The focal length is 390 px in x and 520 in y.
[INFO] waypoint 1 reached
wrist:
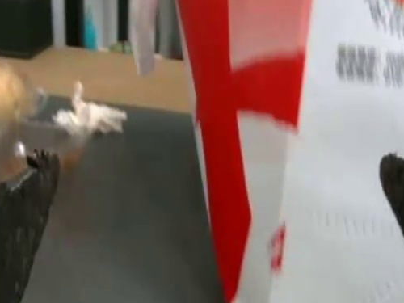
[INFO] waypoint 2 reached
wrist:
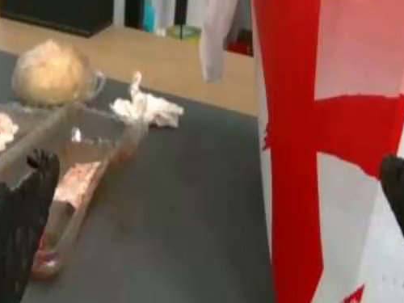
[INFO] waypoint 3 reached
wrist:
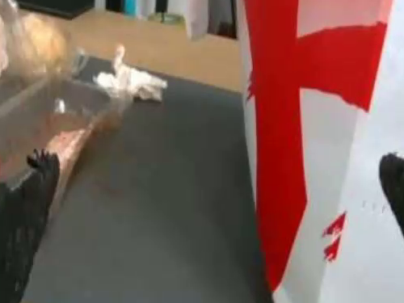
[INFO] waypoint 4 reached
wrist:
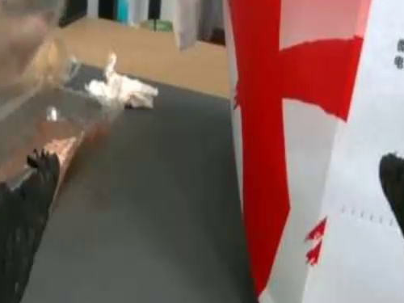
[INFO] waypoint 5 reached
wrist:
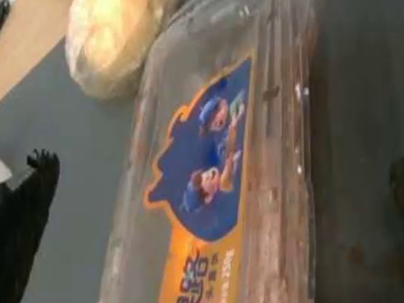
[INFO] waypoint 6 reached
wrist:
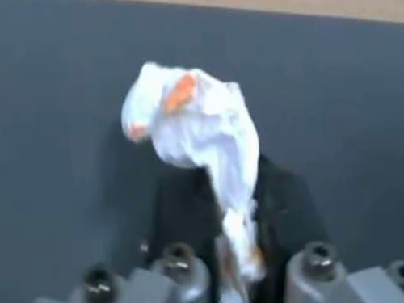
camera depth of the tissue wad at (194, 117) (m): 0.117
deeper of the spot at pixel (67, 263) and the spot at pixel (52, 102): spot at pixel (52, 102)
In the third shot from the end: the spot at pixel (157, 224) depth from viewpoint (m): 0.353
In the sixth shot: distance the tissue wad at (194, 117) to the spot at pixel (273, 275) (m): 0.042
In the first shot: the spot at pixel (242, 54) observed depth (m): 0.220
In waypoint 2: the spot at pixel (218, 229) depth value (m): 0.379
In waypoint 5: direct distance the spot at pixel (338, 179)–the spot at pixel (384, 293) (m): 0.040
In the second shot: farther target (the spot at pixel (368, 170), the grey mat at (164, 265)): grey mat at (164, 265)
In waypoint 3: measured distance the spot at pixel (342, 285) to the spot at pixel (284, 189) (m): 0.052
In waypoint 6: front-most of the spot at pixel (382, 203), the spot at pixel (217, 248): spot at pixel (217, 248)
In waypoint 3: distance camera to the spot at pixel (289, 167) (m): 0.231
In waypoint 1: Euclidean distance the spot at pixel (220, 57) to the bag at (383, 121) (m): 0.091
